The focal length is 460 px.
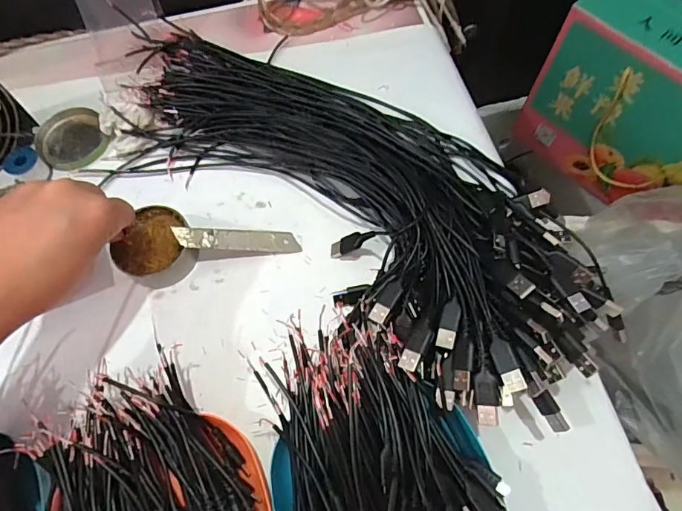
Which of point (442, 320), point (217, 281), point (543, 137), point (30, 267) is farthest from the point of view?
point (543, 137)

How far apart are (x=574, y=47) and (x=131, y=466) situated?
0.661 m

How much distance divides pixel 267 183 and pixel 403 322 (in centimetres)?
18.8

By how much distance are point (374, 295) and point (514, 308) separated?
97 millimetres

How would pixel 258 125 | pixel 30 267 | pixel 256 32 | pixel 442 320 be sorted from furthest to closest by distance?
pixel 256 32
pixel 258 125
pixel 442 320
pixel 30 267

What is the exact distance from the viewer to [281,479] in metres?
0.298

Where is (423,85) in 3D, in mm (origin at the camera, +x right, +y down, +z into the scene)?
(82, -170, 461)

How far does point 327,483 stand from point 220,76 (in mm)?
371

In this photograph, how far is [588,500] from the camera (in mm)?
317

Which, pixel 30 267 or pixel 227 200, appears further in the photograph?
pixel 227 200

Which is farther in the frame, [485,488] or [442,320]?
[442,320]

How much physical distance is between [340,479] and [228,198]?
254mm

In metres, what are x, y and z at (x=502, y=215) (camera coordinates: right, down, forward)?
(0.123, -0.031, 0.349)

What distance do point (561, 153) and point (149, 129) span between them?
596 mm

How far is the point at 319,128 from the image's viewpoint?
412 millimetres

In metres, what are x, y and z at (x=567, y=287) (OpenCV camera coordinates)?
(0.161, 0.022, 0.325)

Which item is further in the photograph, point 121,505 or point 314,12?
point 314,12

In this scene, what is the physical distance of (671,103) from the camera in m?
0.543

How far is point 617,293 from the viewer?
413mm

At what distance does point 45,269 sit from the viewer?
26.4 centimetres

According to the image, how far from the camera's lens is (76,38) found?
0.510 metres

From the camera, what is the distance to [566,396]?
34.5 centimetres

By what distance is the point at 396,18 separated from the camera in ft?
1.645
